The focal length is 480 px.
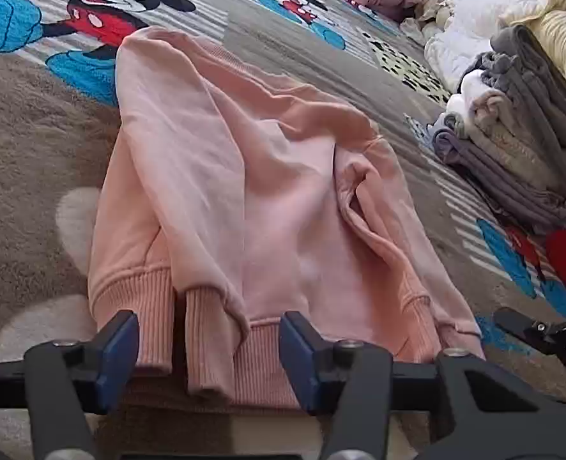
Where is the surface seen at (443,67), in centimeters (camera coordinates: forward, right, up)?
(111.9, 42.0, 40.4)

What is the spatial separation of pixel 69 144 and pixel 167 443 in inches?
7.46

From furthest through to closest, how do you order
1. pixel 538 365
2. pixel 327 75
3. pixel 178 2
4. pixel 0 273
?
pixel 327 75, pixel 178 2, pixel 538 365, pixel 0 273

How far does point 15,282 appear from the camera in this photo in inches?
7.68

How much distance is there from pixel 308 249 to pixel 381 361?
0.686 ft

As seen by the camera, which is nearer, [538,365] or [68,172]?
[68,172]

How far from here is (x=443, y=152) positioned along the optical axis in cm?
66.2

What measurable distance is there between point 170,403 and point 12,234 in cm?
11.4

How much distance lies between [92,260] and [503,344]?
0.364 m

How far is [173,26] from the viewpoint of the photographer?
0.481 metres

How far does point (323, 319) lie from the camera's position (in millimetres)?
275

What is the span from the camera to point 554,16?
0.902 meters

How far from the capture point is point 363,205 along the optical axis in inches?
14.64

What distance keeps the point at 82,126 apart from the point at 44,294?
0.136m

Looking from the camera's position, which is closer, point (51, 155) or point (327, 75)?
point (51, 155)

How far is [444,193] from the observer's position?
57.1 centimetres

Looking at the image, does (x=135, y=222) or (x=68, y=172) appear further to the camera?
(x=68, y=172)

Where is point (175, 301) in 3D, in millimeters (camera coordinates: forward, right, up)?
(199, -46, -31)

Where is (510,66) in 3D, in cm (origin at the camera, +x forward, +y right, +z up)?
(60.4, 33.6, 22.8)

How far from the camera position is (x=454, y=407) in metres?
0.077

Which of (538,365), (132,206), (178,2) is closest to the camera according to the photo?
(132,206)

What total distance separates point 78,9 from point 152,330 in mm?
374

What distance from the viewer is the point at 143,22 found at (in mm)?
453
